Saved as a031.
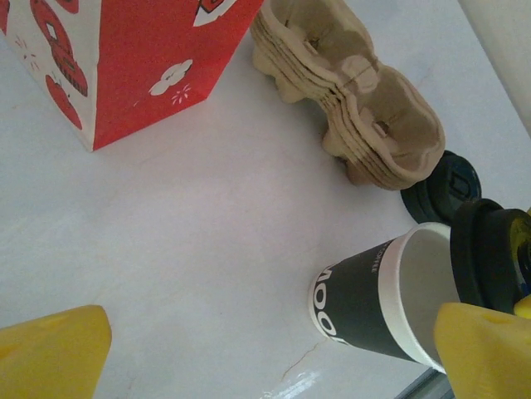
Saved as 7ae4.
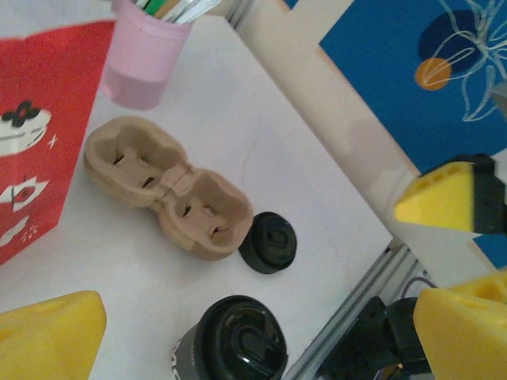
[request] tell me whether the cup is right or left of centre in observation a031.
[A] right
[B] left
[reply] [A] right
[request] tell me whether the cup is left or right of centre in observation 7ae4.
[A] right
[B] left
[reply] [B] left
